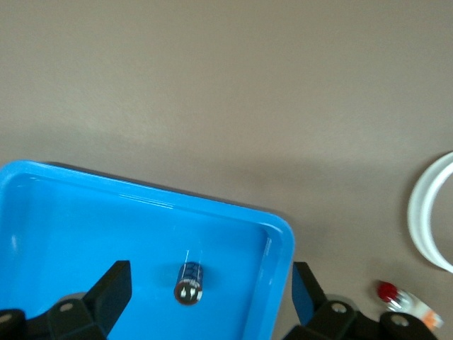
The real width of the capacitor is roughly 2.8 cm.
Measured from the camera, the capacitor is 28.6 cm away.
